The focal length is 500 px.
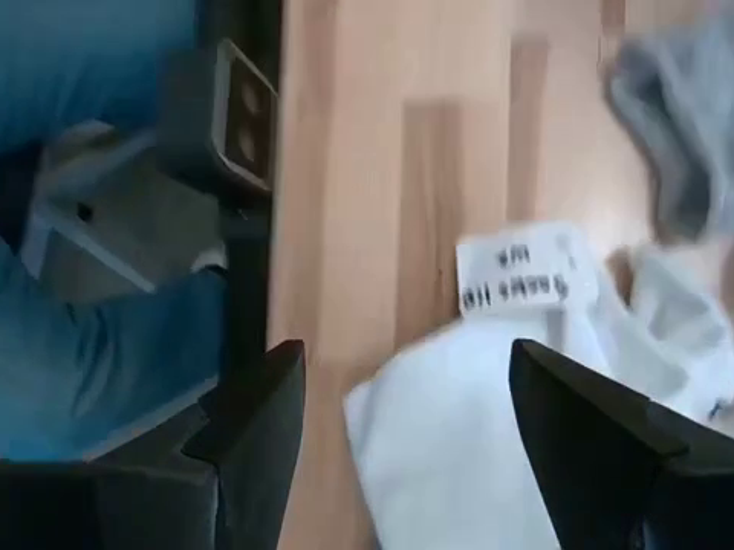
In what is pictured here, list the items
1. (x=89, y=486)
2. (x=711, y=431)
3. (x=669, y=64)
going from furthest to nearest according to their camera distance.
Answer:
(x=669, y=64), (x=711, y=431), (x=89, y=486)

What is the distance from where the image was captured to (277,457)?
0.271 ft

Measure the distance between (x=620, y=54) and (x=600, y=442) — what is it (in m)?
0.176

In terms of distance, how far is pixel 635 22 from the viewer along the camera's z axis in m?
0.193

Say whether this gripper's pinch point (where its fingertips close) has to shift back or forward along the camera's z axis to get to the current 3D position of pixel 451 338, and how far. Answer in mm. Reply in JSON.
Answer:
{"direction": "forward", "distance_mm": 73}

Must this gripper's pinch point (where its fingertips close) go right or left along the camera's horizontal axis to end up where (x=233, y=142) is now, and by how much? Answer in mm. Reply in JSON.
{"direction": "left", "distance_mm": 55}

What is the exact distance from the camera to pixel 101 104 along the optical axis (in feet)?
1.895

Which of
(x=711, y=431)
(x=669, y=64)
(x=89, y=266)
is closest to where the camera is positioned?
(x=711, y=431)

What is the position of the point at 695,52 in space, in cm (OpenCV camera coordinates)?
(11.6, -7.9, 17.6)

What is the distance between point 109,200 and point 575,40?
3.992 feet

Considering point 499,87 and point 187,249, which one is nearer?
point 499,87

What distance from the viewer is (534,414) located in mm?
92

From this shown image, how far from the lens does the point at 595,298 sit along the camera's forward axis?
173 millimetres

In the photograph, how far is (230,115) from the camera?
170 millimetres

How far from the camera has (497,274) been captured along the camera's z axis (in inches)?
7.27

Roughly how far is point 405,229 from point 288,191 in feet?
0.175

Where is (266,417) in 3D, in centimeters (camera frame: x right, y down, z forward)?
(-1.5, 2.2, 7.6)

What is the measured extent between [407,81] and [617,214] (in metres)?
0.099

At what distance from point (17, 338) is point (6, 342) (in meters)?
0.011

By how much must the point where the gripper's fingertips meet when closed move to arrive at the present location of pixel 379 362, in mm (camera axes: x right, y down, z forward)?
(-3, 17, 92)

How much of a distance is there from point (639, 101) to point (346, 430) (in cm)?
17.1

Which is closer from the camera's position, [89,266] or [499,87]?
[499,87]

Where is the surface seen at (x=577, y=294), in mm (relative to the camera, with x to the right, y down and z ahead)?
(73, 7, 174)

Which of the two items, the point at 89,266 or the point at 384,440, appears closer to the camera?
the point at 384,440

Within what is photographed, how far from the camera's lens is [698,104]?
0.172m

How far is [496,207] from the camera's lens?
0.198 metres

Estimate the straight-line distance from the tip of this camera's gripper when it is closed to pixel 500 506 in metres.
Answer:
0.083
